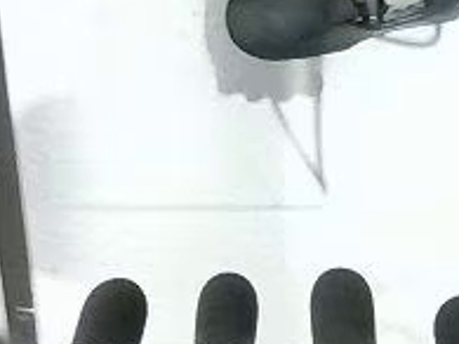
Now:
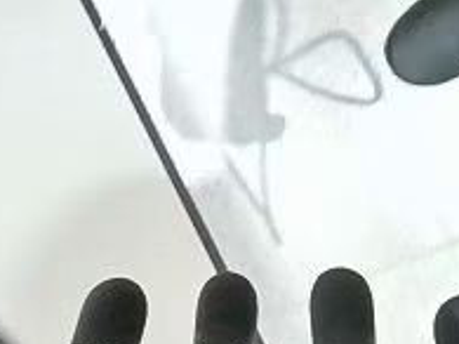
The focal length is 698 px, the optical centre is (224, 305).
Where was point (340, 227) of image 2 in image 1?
[136, 154]
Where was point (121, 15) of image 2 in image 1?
out of view
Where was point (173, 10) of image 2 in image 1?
out of view
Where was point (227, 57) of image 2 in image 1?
out of view
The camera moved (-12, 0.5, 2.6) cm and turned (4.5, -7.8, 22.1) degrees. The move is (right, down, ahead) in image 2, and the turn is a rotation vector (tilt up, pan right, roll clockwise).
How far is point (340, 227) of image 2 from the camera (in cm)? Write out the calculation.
Match in image 1: (136, 154)
Lens distortion: small
Without the rotation = (136, 154) rotated by (-4.5, 7.8, -22.1) degrees = (191, 236)
Parallax in x = 191 - 340 = -149 px
Pixels from centre = 191 - 224 = -33 px
Depth = (focal length * move right - pixels from centre * move ahead) / parallax = (698 * (-12) - (-33) * 2.6) / (-149) = (-8376 - (-85.8)) / (-149) = -8290.2 / (-149) = 55.6 cm
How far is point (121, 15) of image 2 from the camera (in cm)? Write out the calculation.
Match in image 1: out of view, so can't triangulate
Depth by eye ≈ 55.4 cm
